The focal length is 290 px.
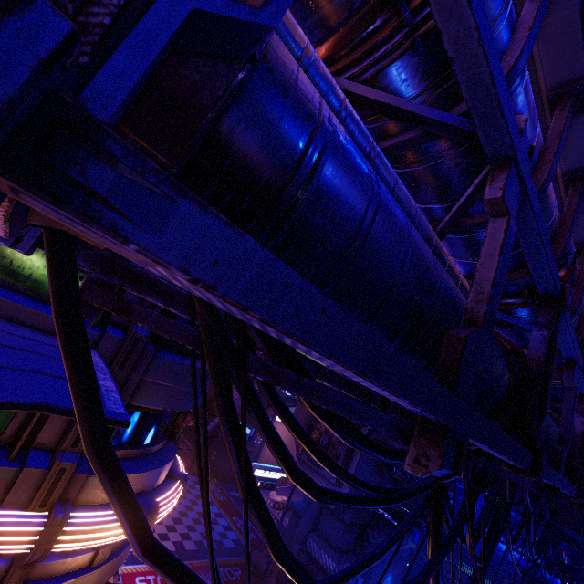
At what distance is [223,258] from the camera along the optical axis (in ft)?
2.57

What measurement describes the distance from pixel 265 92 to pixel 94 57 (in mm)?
612

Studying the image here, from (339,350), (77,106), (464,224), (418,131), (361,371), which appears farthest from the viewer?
(464,224)

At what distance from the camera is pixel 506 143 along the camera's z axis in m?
2.29

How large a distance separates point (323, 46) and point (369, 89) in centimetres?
57

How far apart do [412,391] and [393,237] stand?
89 cm

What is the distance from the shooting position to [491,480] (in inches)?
253

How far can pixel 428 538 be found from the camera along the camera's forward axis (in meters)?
4.49

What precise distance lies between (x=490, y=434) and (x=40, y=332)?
7.44 metres

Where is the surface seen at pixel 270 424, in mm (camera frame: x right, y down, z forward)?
(-155, 960, 2111)

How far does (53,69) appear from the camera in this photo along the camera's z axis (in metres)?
0.49

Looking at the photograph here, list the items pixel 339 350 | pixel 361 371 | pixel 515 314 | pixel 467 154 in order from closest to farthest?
pixel 339 350, pixel 361 371, pixel 467 154, pixel 515 314

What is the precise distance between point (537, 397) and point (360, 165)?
3.56 m

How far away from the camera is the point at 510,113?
2.20 meters

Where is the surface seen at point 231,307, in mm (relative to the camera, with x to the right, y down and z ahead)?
(-176, 44, 849)

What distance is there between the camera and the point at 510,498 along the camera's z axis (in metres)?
6.55

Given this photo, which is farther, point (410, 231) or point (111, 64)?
point (410, 231)

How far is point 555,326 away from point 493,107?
3322mm

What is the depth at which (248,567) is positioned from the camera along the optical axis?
79.5 inches

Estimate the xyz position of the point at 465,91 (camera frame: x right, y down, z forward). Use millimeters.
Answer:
(1238, -1427, 2080)

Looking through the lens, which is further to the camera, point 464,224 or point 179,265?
point 464,224

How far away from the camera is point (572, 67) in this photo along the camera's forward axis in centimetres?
349

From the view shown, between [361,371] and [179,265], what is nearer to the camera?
[179,265]
